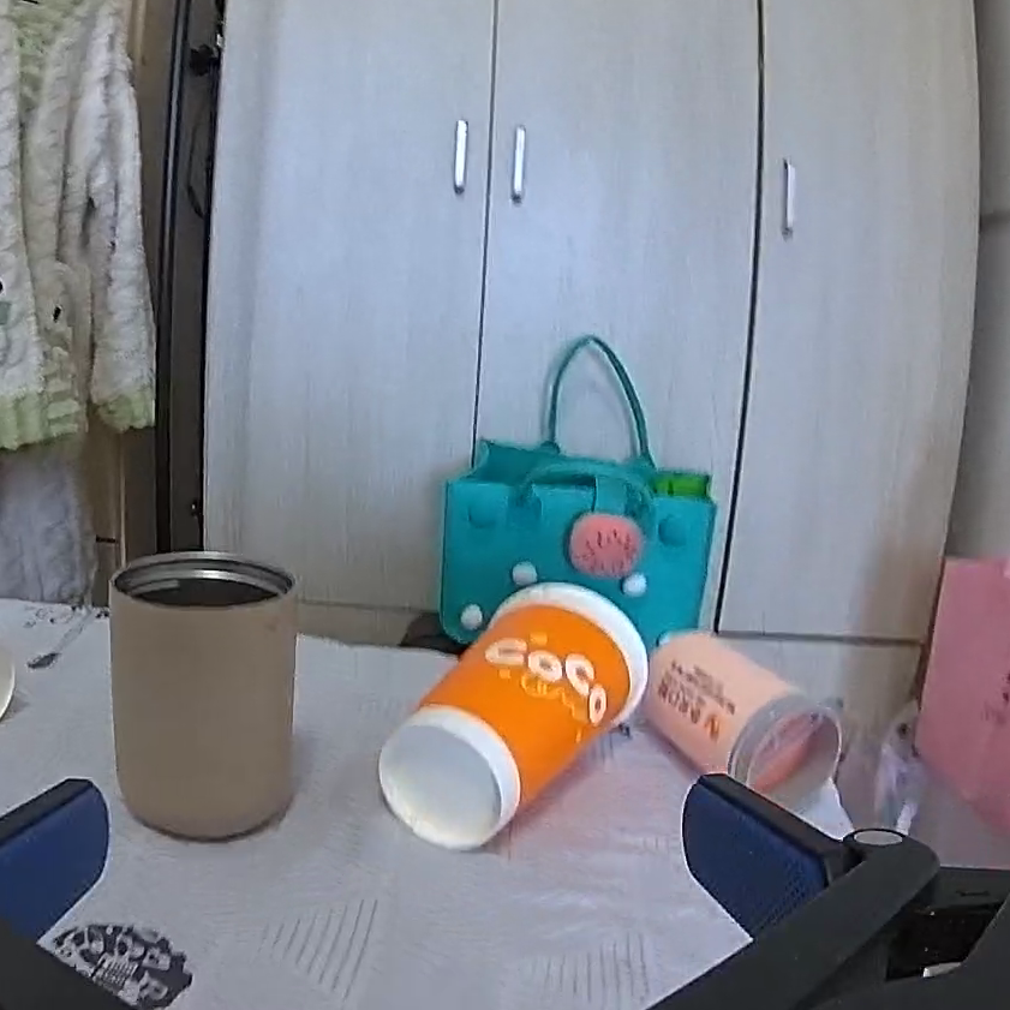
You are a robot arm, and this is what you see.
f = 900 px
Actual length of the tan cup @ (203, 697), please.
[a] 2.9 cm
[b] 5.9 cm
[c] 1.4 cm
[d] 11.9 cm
[d]

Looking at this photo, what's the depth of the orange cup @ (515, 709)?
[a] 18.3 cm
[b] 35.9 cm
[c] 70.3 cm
[b]

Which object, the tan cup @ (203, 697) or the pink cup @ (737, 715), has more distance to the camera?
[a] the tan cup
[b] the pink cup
[b]

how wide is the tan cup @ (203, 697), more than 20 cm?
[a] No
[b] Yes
[a]

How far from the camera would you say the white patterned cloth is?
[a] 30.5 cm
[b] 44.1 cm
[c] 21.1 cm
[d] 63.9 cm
[a]

